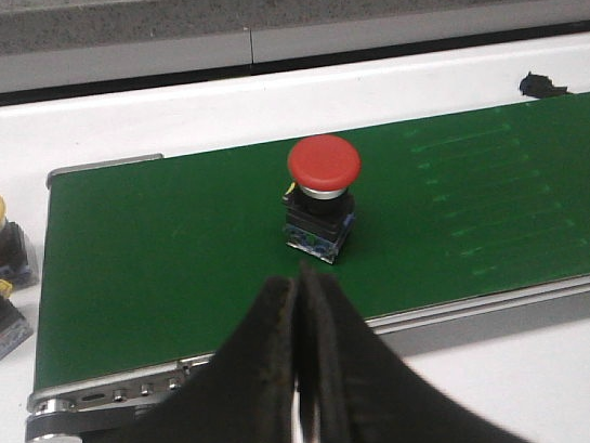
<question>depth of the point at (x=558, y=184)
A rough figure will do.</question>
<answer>36 cm.</answer>
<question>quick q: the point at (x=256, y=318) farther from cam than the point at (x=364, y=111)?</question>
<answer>No.</answer>
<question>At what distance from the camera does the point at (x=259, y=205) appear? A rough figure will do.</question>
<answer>35 cm.</answer>
